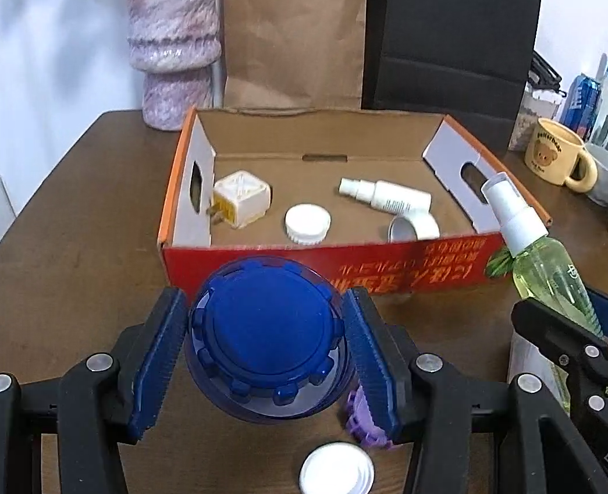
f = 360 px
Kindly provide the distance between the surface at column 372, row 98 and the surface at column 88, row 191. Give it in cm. It comes to 39.0 cm.
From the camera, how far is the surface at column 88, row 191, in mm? I'd say 350 mm.
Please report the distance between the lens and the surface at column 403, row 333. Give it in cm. Roughly 9.9 cm.
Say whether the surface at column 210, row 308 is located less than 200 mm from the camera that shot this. yes
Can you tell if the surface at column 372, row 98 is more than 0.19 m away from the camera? yes
